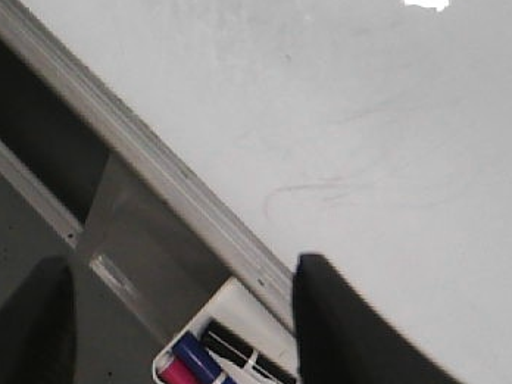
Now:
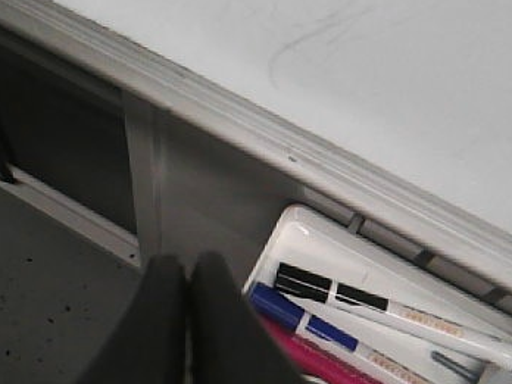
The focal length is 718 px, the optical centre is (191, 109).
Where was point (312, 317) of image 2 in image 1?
[227, 378]
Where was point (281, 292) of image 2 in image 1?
[206, 347]
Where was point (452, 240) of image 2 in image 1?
out of view
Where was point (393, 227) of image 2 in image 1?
hidden
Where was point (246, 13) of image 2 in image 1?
[260, 147]
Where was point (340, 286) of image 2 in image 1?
[260, 357]
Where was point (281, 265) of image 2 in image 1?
[212, 322]
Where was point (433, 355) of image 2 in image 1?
out of view
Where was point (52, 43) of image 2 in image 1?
[76, 105]
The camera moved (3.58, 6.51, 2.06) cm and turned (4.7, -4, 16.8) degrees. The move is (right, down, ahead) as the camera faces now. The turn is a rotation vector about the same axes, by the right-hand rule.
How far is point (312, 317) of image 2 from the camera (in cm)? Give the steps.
In image 1: (227, 378)
Lens distortion: small
Corrected for the turn = (227, 378) rotated by (-4.7, 4, -16.8) degrees = (368, 419)
Shift in y = 419 - 317 = 102 px
Pixels from centre = 419 - 109 = 310 px
Depth = (focal length × move down - pixels from centre × move ahead) / shift = (718 × 6.51 - 310 × 2.06) / 102 = (4674.18 - 638.6) / 102 = 4035.58 / 102 = 39.6 cm
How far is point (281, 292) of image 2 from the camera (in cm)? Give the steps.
In image 1: (206, 347)
Lens distortion: small
Corrected for the turn = (206, 347) rotated by (-4.7, 4, -16.8) degrees = (337, 393)
Shift in y = 393 - 292 = 101 px
Pixels from centre = 393 - 109 = 284 px
Depth = (focal length × move down - pixels from centre × move ahead) / shift = (718 × 6.51 - 284 × 2.06) / 101 = (4674.18 - 585.04) / 101 = 4089.14 / 101 = 40.5 cm
